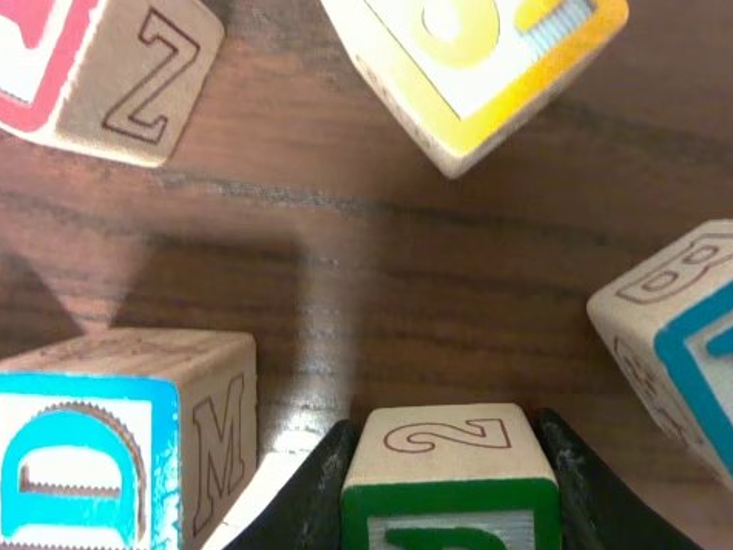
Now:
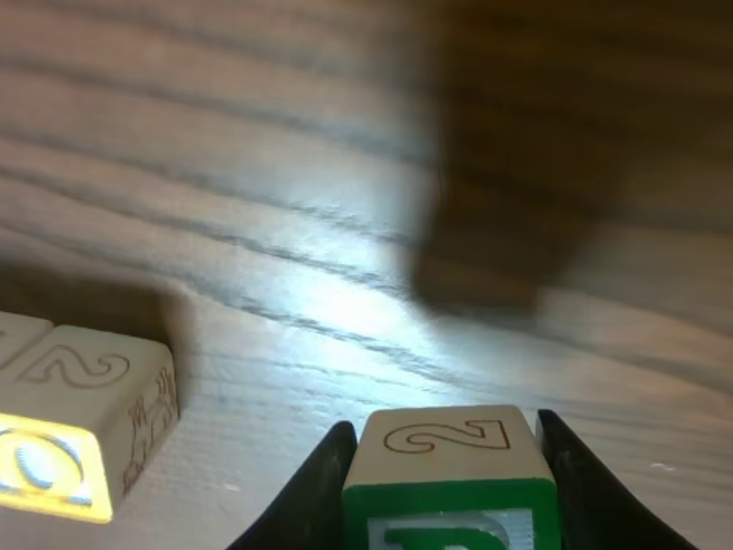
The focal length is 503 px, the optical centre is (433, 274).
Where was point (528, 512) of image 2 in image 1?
moved
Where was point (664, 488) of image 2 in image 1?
out of view
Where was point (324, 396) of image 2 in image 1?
out of view
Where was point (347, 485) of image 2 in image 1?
on the gripper
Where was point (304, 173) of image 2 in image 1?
out of view
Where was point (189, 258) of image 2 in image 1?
out of view
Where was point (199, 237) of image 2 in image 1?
out of view
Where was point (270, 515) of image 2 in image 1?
on the gripper
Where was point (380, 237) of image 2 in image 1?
out of view
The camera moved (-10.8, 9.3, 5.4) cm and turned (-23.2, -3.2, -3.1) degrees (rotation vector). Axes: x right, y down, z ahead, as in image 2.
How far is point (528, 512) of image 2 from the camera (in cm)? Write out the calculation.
In image 1: it moved, so can't triangulate
Depth by eye ≈ 6.9 cm
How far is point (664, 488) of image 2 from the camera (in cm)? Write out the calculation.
In image 1: out of view, so can't triangulate
Depth by eye ≈ 13.9 cm
